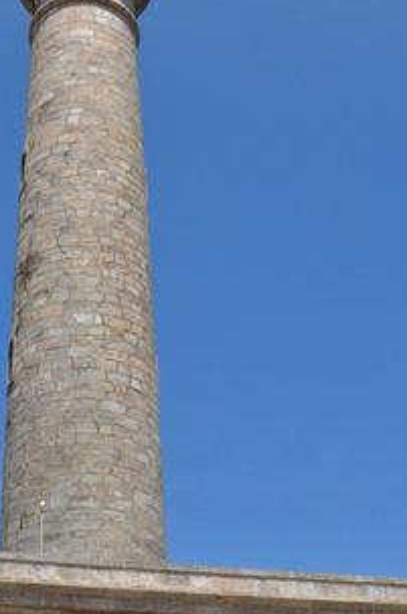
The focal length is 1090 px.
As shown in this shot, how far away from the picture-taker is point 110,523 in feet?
72.2

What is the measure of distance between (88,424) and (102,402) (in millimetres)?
609

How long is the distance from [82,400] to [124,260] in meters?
3.84

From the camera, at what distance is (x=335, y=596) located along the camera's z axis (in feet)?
69.1

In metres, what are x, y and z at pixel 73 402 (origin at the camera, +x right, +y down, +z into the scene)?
(-2.76, 2.02, 23.12)

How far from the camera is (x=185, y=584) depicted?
20.2 metres

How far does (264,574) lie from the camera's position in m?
21.0

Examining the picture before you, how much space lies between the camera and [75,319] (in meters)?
24.1

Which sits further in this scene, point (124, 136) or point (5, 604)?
point (124, 136)

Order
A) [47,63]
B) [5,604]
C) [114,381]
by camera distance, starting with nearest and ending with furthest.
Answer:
[5,604] < [114,381] < [47,63]

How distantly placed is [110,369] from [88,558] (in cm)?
428

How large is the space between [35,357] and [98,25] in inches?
367

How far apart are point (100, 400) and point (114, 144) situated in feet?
22.3

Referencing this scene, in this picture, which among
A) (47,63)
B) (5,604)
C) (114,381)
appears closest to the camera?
(5,604)

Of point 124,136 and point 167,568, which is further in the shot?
point 124,136

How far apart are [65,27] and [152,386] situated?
9768mm

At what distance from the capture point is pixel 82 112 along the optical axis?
2679cm

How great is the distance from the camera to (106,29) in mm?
28446

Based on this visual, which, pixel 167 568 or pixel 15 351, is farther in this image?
pixel 15 351

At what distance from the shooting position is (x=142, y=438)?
23551mm

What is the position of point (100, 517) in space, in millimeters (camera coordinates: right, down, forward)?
(-2106, 4288, 21971)

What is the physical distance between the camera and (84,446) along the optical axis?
22646 millimetres

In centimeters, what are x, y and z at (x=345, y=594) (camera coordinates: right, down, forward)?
(281, 568, 2125)
